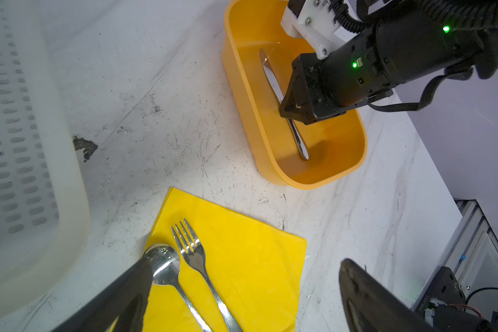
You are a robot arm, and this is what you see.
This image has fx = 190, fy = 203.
If you faced the camera, which of your ears, right or left, would be nearer to the white perforated basket near (37,203)? right
Suppose the white perforated basket near (37,203) gets nudged to the left in the picture; would it end up more centred? no
